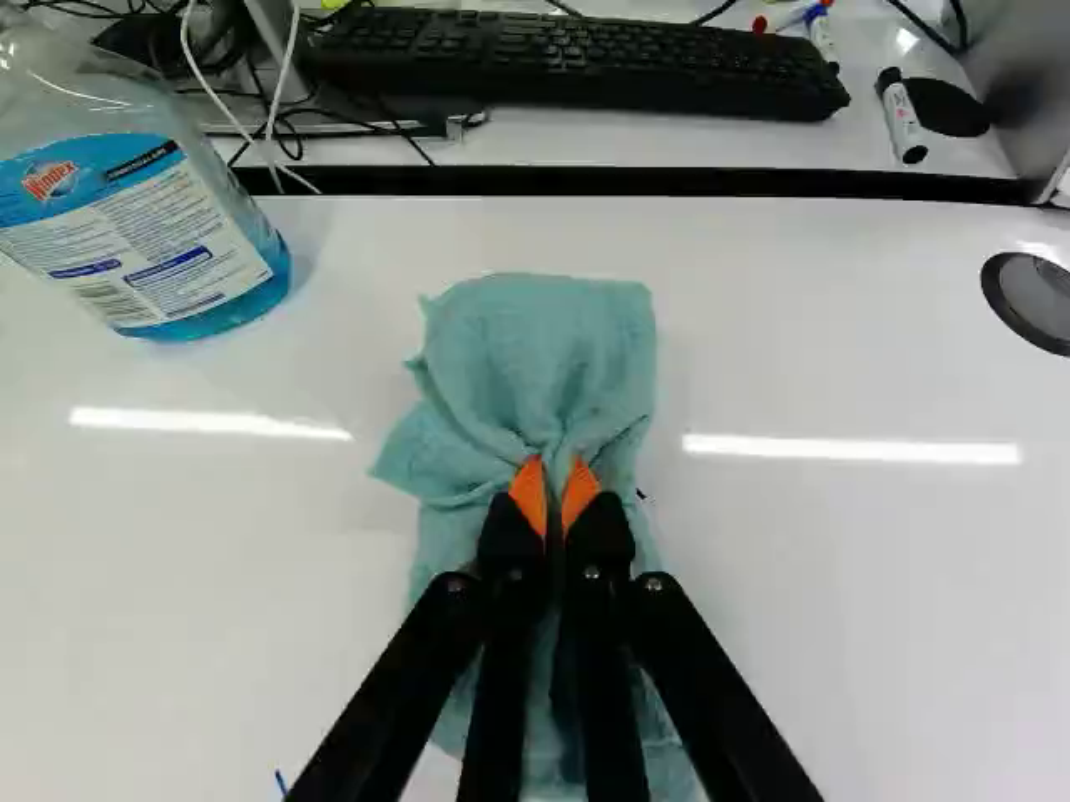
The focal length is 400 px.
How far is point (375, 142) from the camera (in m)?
0.325
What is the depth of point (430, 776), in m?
0.162
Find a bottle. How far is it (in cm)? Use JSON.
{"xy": [124, 209], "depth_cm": 18.0}
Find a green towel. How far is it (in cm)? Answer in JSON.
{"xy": [537, 363], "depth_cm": 17.6}
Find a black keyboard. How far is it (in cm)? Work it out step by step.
Location: (489, 57)
Edge pixels: (312, 46), (836, 77)
Size in the image = sqrt((836 - 312)^2 + (77 - 46)^2) = 525 px
Real size: about 43.7 cm
Depth = focal length * real size / size in the image = 400 * 43.7 / 525 = 33.3 cm
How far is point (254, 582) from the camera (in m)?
0.192
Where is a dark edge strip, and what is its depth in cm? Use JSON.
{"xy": [666, 182], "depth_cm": 31.5}
